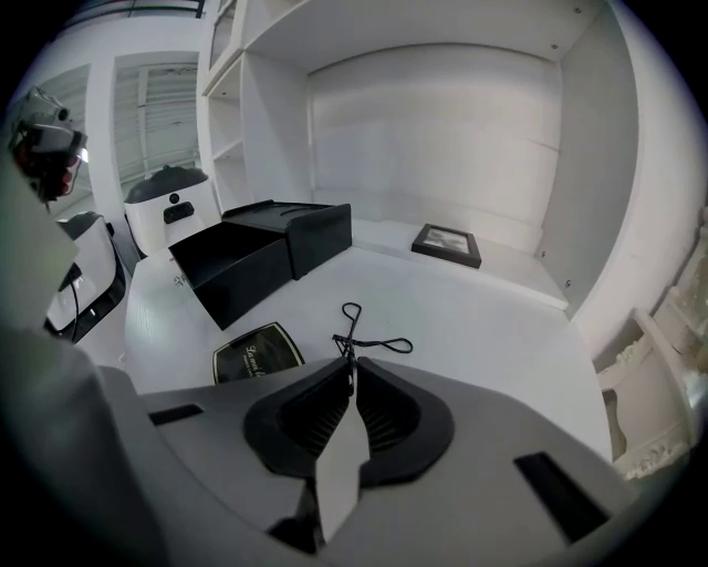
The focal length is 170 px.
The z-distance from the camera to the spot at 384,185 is 42 cm.
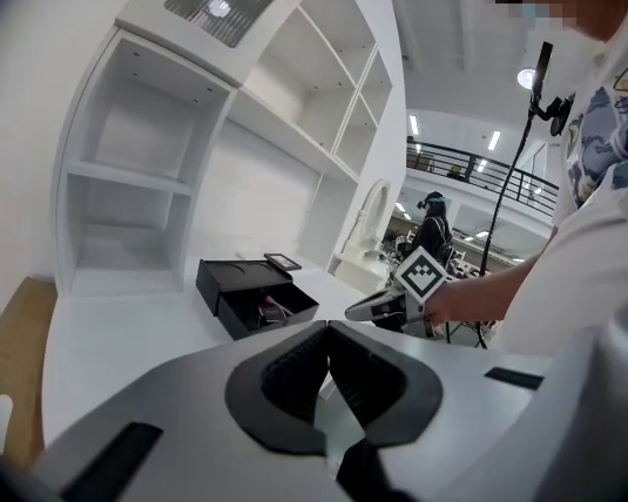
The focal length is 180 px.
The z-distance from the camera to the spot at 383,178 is 170 cm.
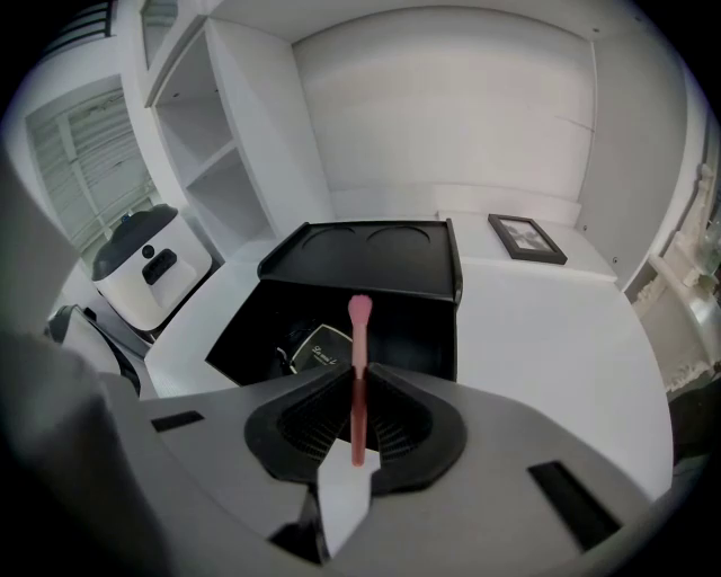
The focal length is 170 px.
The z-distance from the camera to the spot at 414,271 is 17 cm.
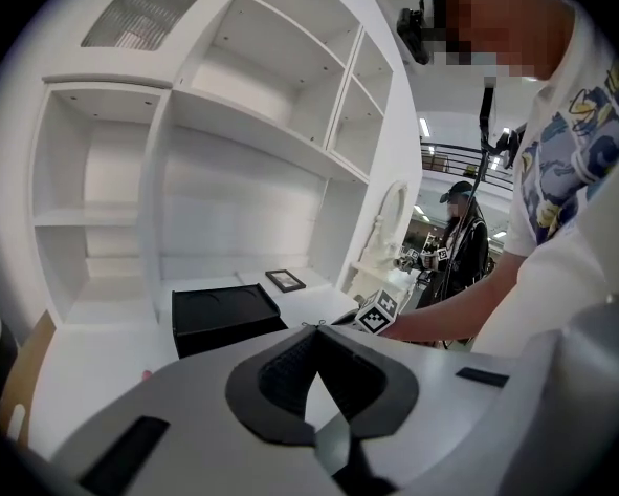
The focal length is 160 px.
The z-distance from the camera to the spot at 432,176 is 327 cm.
